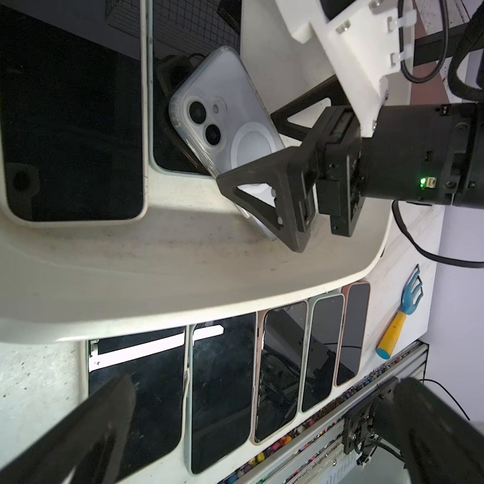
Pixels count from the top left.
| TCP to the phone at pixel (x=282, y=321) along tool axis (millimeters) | 177 |
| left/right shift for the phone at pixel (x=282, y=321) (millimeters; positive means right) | +18 |
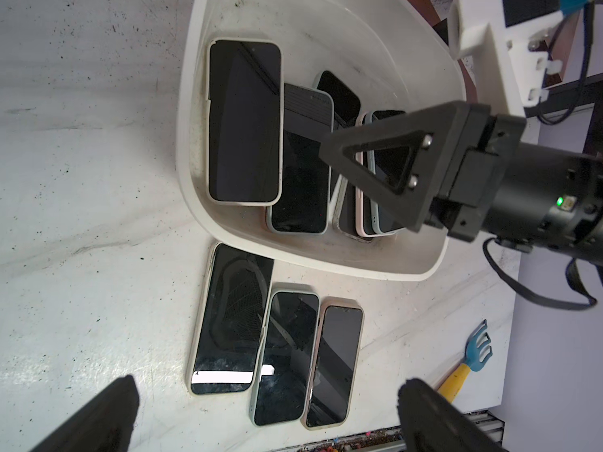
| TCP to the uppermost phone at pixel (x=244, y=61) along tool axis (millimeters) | 244 |
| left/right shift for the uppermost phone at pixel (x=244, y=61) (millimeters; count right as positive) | -26 |
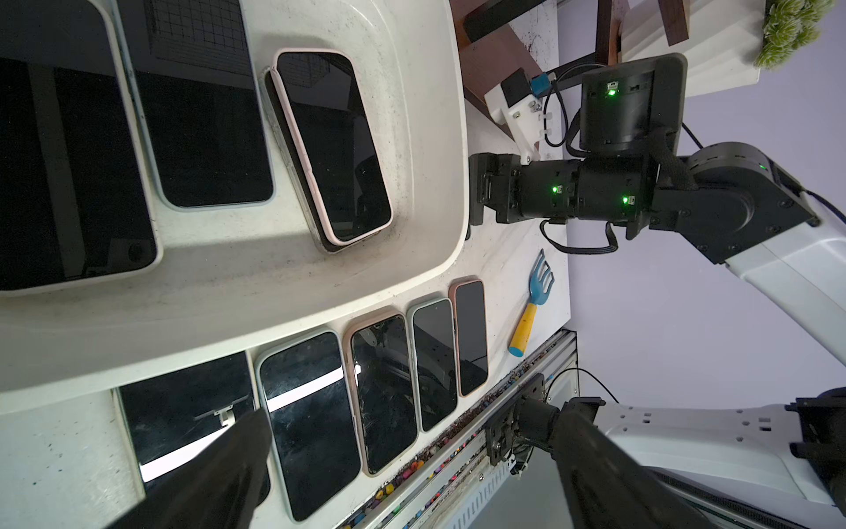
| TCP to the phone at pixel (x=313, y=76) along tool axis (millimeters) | 240 |
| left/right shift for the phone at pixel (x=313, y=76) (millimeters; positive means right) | -91 |
